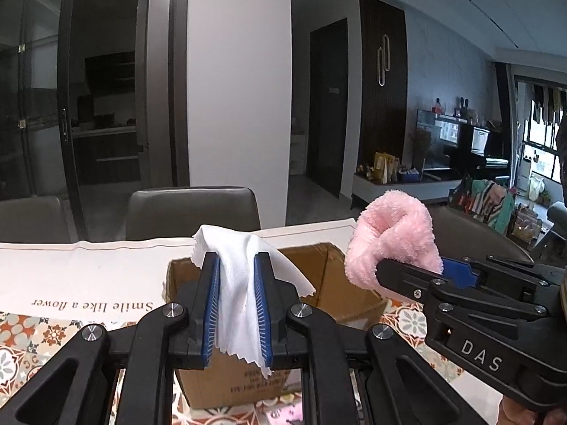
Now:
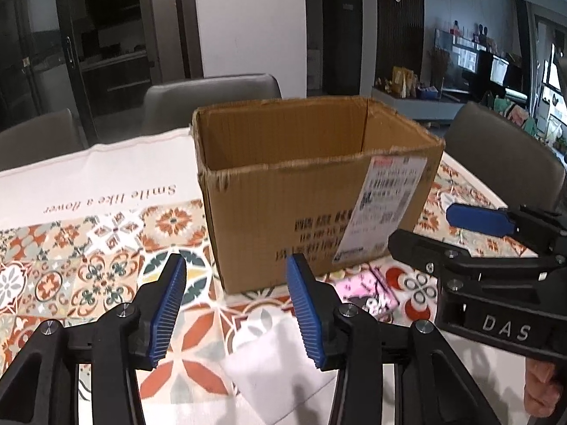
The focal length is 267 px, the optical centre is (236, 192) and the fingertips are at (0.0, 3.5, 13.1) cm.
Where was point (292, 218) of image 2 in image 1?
[243, 371]
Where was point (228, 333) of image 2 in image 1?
out of view
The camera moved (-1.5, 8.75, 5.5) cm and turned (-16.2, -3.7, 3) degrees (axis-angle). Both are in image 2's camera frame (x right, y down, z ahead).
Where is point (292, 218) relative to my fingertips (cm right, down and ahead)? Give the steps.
Match in image 1: (243, 371)
Lens distortion: too large to triangulate
Depth by eye ≈ 20.8 cm
Right of the camera ≈ 4.5 cm
Down from the camera ≈ 2.1 cm
Offset = (right, down, depth) - fingertips = (4.5, 2.1, 20.8) - (0.0, 3.5, 13.1) = (4.5, -1.4, 7.7) cm
If I closed now, would that point be between the fingertips? no
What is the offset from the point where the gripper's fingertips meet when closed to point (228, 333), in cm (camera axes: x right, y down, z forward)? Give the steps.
Match in image 1: out of view, so can't triangulate
Depth by eye ≈ 23.0 cm
Right of the camera ≈ -0.7 cm
Down from the camera ≈ 13.5 cm
Offset = (right, down, depth) - fingertips = (-0.7, 13.5, 23.0) - (0.0, 3.5, 13.1) = (-0.7, 10.0, 9.9) cm
If I closed now, would that point be between the fingertips? no
